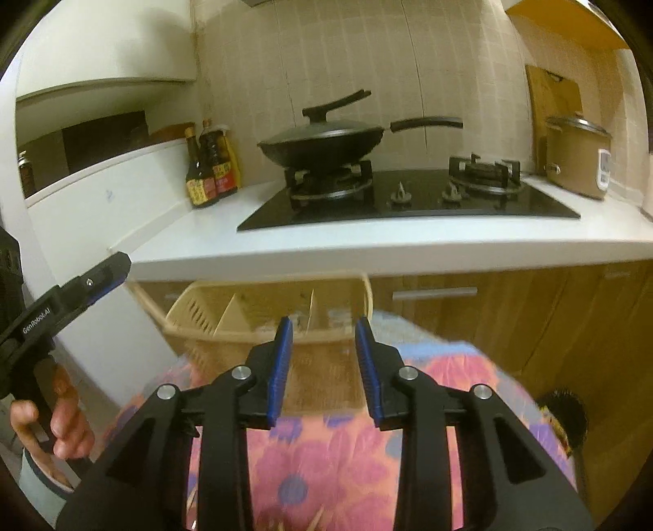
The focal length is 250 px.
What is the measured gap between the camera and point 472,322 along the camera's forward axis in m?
0.405

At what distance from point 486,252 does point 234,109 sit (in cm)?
94.9

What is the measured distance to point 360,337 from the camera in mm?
107

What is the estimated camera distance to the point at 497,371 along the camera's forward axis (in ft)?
0.798

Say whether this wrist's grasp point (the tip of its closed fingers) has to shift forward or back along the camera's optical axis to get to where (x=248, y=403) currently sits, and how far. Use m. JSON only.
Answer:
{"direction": "back", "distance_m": 0.062}

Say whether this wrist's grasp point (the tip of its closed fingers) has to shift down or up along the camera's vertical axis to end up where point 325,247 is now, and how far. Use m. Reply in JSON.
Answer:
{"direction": "up", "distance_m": 0.062}

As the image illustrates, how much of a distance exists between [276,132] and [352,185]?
45.6 centimetres

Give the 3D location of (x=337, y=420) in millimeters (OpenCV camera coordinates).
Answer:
(14, 172, 241)

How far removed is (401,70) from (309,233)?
70.9cm

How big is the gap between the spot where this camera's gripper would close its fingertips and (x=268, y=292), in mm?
127

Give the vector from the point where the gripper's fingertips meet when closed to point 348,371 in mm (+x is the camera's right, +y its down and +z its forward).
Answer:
(18, 52, 68)

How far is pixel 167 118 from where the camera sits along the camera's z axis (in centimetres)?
79.3

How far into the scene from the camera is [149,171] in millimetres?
570

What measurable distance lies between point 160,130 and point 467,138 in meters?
1.100

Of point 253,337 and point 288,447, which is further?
point 288,447

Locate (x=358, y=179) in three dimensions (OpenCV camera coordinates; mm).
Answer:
(86, -221, 610)

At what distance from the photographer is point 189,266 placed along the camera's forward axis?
1.373 ft

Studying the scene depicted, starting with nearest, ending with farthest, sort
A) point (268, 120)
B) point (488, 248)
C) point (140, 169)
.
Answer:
point (488, 248), point (140, 169), point (268, 120)

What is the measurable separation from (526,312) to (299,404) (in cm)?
45.5

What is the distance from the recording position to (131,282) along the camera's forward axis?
493 millimetres

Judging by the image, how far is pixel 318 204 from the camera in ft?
1.728

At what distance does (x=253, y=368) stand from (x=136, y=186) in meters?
0.721

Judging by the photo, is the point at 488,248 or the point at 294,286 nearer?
the point at 294,286

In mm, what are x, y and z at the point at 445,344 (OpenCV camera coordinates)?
(163, 106, 299)

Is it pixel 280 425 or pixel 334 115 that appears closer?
pixel 280 425

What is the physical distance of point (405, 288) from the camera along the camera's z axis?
380 millimetres

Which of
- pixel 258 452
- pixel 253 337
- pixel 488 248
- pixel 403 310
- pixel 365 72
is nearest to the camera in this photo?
pixel 253 337
